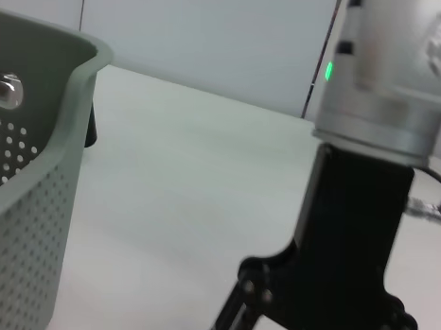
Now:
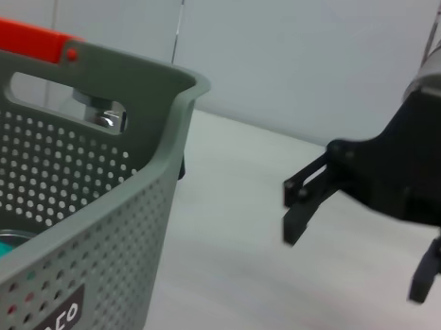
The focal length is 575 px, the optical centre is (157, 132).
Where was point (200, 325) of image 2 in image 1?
[113, 307]
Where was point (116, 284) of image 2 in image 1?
[12, 288]
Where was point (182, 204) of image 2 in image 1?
[94, 171]
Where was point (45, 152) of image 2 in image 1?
out of view
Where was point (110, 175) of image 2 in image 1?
[7, 154]
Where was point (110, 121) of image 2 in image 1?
[11, 86]
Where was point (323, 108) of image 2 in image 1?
[237, 60]
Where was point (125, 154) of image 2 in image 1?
[23, 130]
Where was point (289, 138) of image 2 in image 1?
[204, 92]
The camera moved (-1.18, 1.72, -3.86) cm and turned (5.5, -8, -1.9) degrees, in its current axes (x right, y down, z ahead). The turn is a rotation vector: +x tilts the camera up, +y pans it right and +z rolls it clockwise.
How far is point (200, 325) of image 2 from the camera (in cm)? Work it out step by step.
Match in image 1: (113, 307)
Lens distortion: small
Corrected for the turn = (113, 307) rotated by (-5.5, 8, 1.9) degrees = (186, 369)
Shift in y = 369 - 325 = 44 px
Pixels from centre = 369 - 132 = 237 px
Depth = (focal length × move down - pixels from centre × move ahead) / shift = (575 × 1.72 - 237 × (-3.86)) / 44 = (989 - (-914.82)) / 44 = 1903.82 / 44 = 43.3 cm
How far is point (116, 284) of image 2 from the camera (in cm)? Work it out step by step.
Match in image 1: (12, 288)
Lens distortion: small
Corrected for the turn = (12, 288) rotated by (-5.5, 8, 1.9) degrees = (86, 341)
Shift in y = 341 - 284 = 57 px
Pixels from centre = 341 - 132 = 209 px
Depth = (focal length × move down - pixels from centre × move ahead) / shift = (575 × 1.72 - 209 × (-3.86)) / 57 = (989 - (-806.74)) / 57 = 1795.74 / 57 = 31.5 cm
